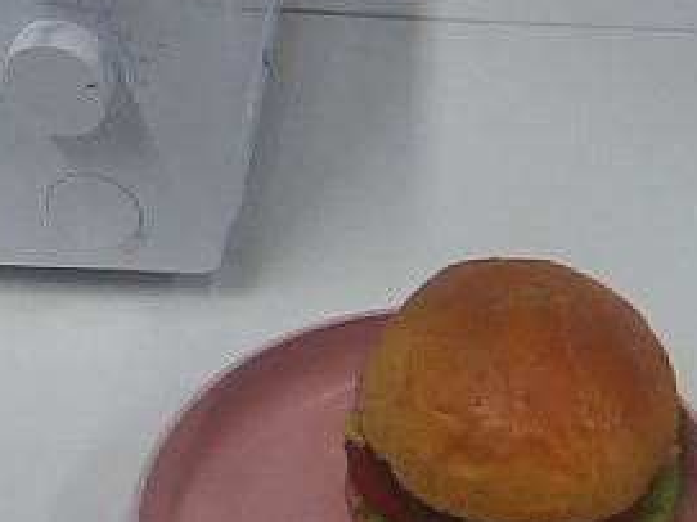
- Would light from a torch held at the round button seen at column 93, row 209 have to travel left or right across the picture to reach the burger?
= right
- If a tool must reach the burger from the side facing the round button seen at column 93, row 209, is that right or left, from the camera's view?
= left
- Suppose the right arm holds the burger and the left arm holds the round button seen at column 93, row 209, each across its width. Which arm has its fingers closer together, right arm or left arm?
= left arm
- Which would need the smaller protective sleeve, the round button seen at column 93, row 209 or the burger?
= the round button
